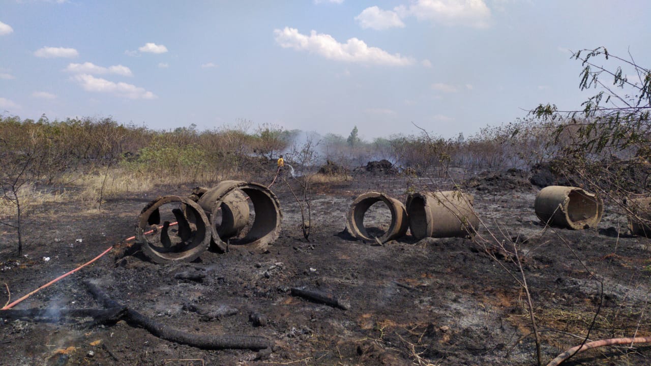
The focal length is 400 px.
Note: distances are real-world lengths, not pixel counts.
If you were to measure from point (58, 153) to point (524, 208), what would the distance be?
54.0ft

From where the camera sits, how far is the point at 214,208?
6.53 meters

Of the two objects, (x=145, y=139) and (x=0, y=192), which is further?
(x=145, y=139)

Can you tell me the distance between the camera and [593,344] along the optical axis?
3.09m

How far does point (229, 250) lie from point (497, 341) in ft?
14.3

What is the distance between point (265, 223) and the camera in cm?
766

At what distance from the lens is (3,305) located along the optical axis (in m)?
4.45

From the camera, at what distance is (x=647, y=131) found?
4148mm

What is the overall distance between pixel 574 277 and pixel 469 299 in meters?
1.96

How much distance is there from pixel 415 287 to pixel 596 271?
9.48 ft

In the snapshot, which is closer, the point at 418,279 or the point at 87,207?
the point at 418,279

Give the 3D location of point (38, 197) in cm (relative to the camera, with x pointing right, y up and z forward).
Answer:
(-754, -39, 1058)

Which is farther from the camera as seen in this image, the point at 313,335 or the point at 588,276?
the point at 588,276

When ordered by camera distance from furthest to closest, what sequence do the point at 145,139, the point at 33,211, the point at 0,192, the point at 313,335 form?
the point at 145,139 → the point at 0,192 → the point at 33,211 → the point at 313,335

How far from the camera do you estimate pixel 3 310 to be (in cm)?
413

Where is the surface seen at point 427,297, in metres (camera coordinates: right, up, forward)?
(1.29, -1.45, 5.08)

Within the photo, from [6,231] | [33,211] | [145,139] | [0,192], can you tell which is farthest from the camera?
[145,139]

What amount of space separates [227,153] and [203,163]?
2.05 m

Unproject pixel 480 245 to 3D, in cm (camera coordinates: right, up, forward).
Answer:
(270, -108, 699)

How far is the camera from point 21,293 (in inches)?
189

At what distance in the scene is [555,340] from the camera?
3881mm

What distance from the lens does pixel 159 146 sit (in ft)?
57.0

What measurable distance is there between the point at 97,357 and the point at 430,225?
5741mm
